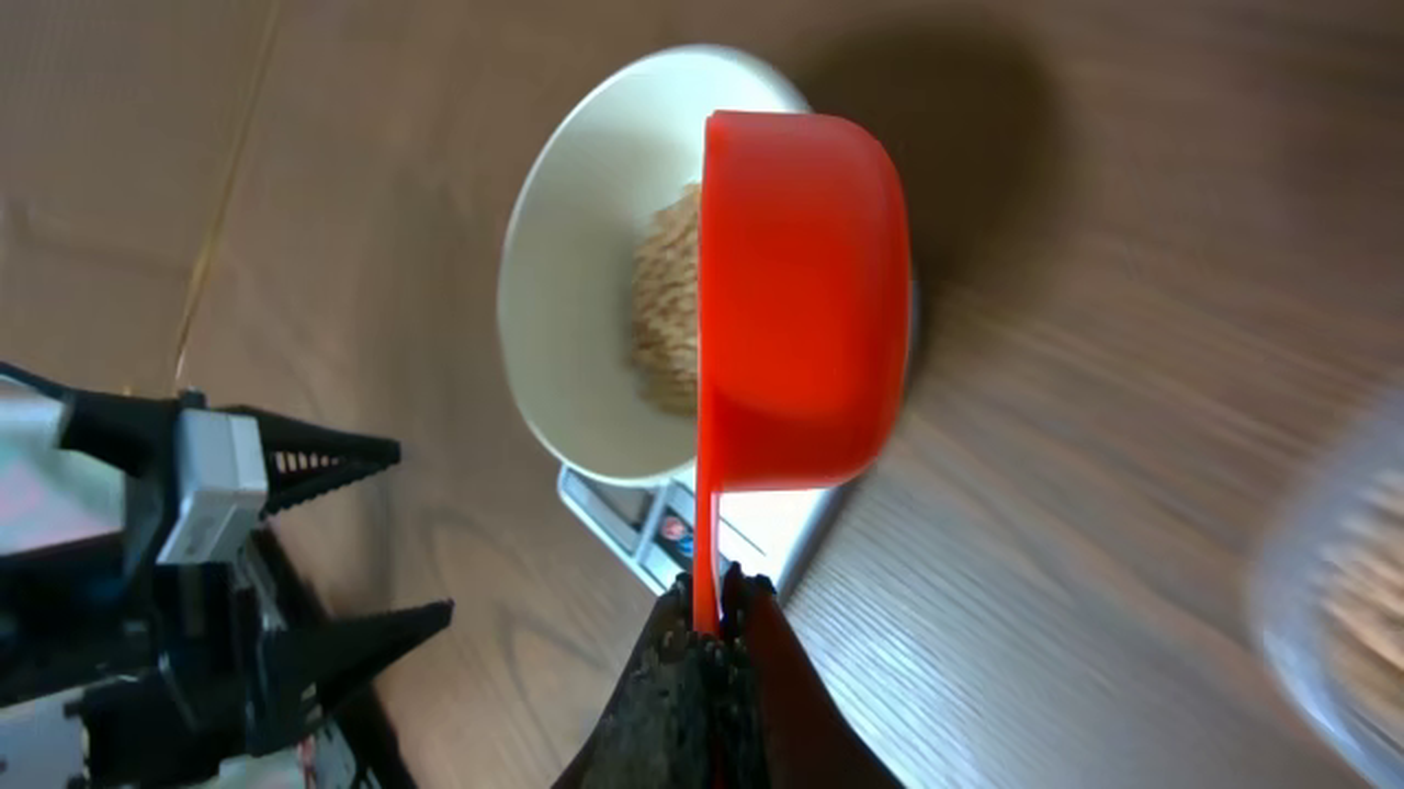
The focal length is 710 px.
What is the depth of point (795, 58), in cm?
36.0
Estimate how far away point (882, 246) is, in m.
0.091
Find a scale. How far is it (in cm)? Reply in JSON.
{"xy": [641, 518], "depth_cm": 37.3}
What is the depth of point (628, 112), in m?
0.303
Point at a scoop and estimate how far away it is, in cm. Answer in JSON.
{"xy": [801, 226], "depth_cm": 8.9}
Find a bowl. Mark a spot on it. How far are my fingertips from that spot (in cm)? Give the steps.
Where the fingertips would meet: pixel (693, 652), depth ~ 9.5 cm
Bowl: pixel (617, 165), depth ~ 32.6 cm
Forward = object depth - fingertip depth = 32.6 - 9.5 = 23.1 cm
Right of the fingertips ~ -3.5 cm
Down from the fingertips ~ -13.8 cm
Total distance = sqrt(forward**2 + right**2 + down**2) = sqrt(23.1**2 + (-3.5)**2 + (-13.8)**2) = 27.1 cm
